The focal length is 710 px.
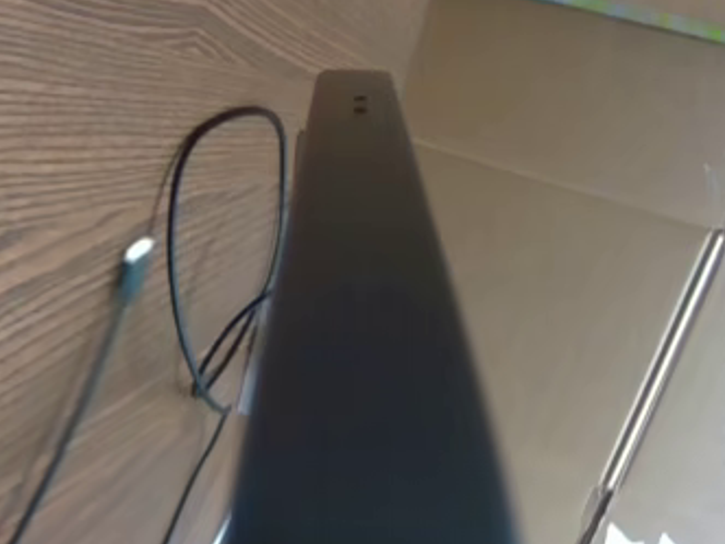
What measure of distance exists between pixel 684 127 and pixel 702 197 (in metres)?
0.089

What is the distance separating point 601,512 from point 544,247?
0.381 meters

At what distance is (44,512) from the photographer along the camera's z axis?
1.131ft

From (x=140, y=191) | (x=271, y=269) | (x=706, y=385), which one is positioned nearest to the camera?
(x=140, y=191)

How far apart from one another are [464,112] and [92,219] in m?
0.715

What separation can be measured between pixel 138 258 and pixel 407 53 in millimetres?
618

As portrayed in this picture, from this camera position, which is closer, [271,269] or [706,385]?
[271,269]

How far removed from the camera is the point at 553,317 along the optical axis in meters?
0.975

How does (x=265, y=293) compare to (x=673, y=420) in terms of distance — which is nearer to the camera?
(x=265, y=293)

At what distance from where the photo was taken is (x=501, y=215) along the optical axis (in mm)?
964

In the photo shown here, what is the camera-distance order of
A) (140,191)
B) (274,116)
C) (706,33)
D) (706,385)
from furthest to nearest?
1. (706,385)
2. (706,33)
3. (274,116)
4. (140,191)

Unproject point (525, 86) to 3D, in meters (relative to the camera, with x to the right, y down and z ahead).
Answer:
(0.205, -0.237, 0.931)

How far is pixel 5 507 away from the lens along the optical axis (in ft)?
1.005

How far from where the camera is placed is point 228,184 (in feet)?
1.485

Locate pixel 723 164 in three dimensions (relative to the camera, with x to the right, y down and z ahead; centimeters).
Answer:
(43.6, -13.0, 89.9)

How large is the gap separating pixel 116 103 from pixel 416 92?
2.302 ft

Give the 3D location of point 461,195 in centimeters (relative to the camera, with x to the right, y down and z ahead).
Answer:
(13.0, -10.2, 96.9)

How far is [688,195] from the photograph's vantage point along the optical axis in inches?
35.95

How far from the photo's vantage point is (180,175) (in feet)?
1.220

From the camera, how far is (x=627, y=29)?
896 millimetres

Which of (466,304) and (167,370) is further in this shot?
(466,304)

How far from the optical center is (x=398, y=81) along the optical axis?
2.903ft

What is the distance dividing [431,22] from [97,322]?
2.385ft
